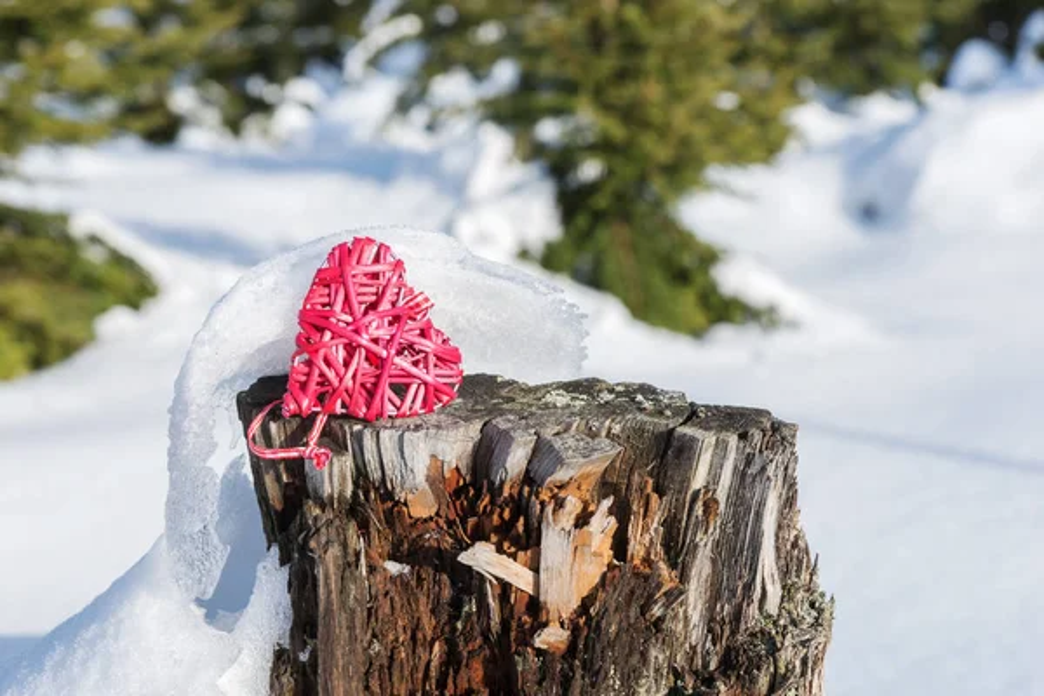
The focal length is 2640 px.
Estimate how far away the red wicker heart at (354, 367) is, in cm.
116.1
